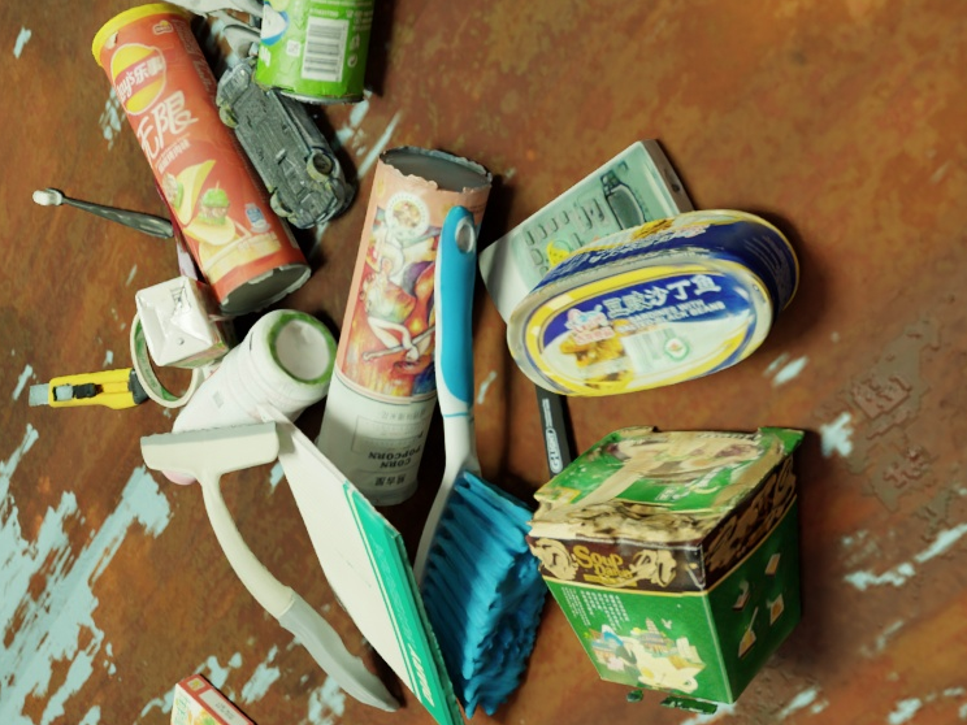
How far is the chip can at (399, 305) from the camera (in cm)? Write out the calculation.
Opposite edges: (440, 150), (356, 489)
Real size parallel to the image plane ≈ 21.4 cm
Size in pixels = sqrt((440 - 356)^2 + (489 - 150)^2) = 349 px
Focal length ≈ 1190 px
Distance = focal length * real size / size in pixels = 1190 * 21.4 / 349 = 73.0 cm
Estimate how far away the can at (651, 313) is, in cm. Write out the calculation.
Opposite edges: (508, 347), (798, 264)
Real size parallel to the image plane ≈ 15.4 cm
Size in pixels = sqrt((798 - 508)^2 + (347 - 264)^2) = 302 px
Distance = focal length * real size / size in pixels = 1190 * 15.4 / 302 = 60.7 cm
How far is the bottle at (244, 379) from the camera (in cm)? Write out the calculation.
Opposite edges: (294, 310), (183, 432)
Real size parallel to the image plane ≈ 11.9 cm
Size in pixels = sqrt((294 - 183)^2 + (432 - 310)^2) = 165 px
Distance = focal length * real size / size in pixels = 1190 * 11.9 / 165 = 85.8 cm
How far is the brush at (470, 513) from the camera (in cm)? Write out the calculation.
Opposite edges: (438, 238), (519, 685)
Real size parallel to the image plane ≈ 26.8 cm
Size in pixels = sqrt((519 - 438)^2 + (685 - 238)^2) = 454 px
Distance = focal length * real size / size in pixels = 1190 * 26.8 / 454 = 70.2 cm
